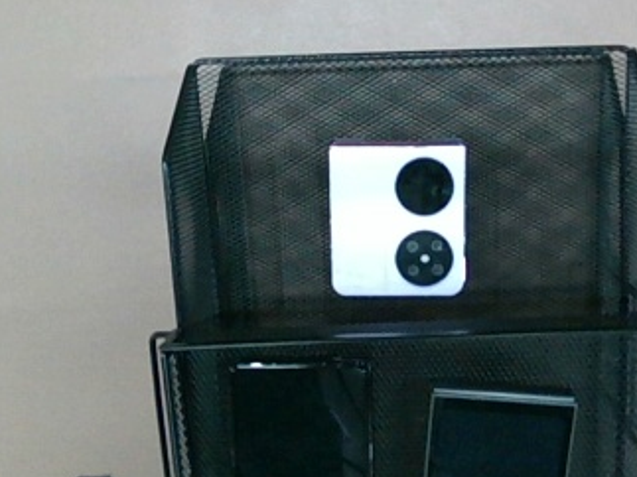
Q1. Who's farther from the camera here, the spot at (334, 401) or the spot at (545, 48)?
A1. the spot at (545, 48)

Q2. Who's farther from the camera here, the spot at (539, 223) or the spot at (316, 470)?
A2. the spot at (539, 223)

Q3. Who's farther from the camera here, the spot at (367, 476) or the basket near (413, 89)?
A3. the basket near (413, 89)

Q4. what depth is the spot at (156, 105) at
Answer in metres.
A4. 0.502 m

Q5. What's the depth of the spot at (292, 52) in this frame? Answer in metres.
A5. 0.487 m

Q6. I'd like to know the distance between the basket near (413, 89) and the spot at (316, 470). Answer in metres.
A6. 0.238 m

